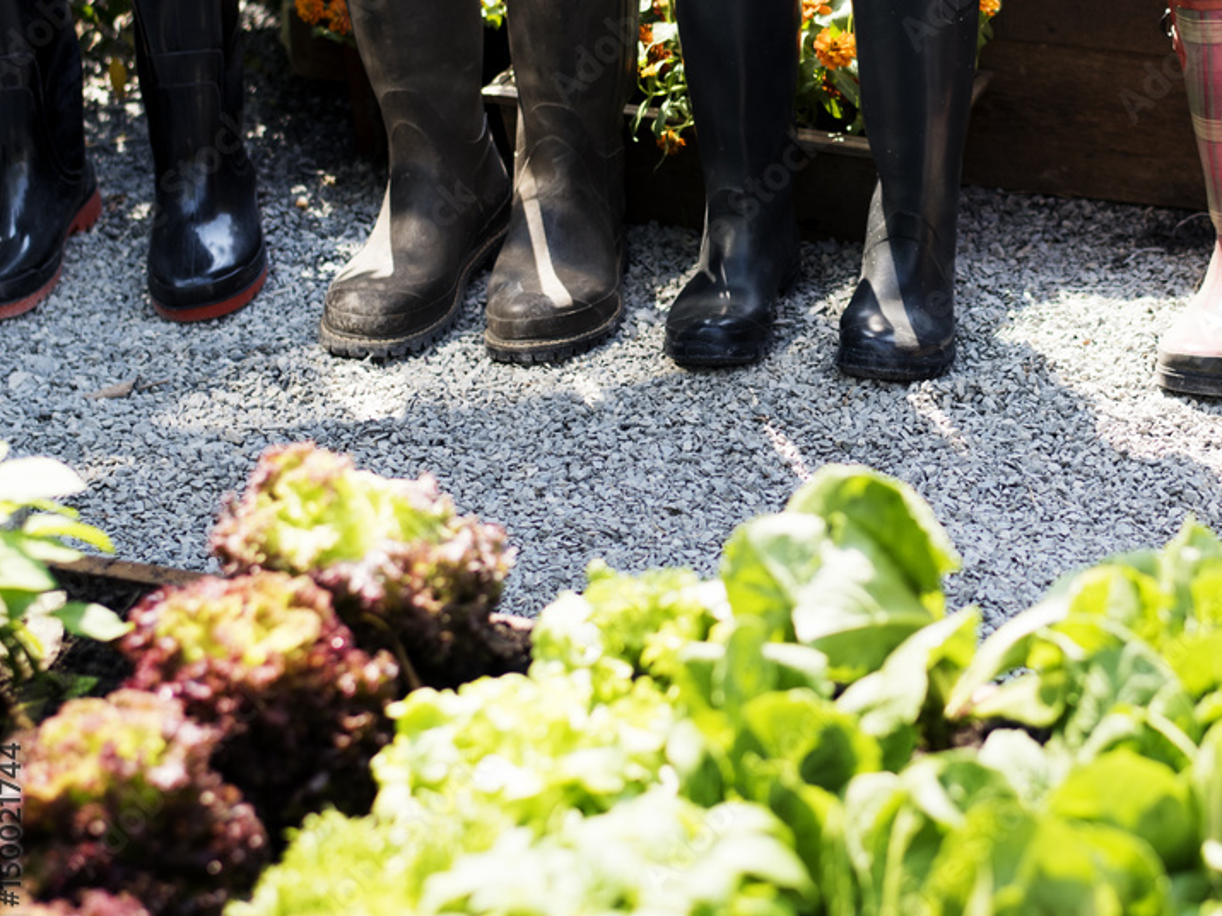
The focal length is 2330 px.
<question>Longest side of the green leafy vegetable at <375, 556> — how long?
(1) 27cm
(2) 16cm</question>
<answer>2</answer>
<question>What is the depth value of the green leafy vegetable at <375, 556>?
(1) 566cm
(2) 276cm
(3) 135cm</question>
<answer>3</answer>
